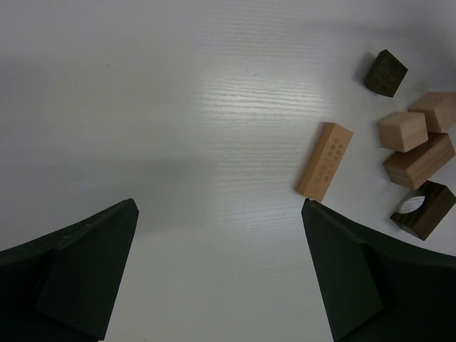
- If the camera pans steadily, which direction, left or right, makes the dark brown cube at (387,73) drop out of view soonest?
= left
- For someone being photographed and looking back at this camera, is the dark brown cube at (387,73) on their right or left?
= left
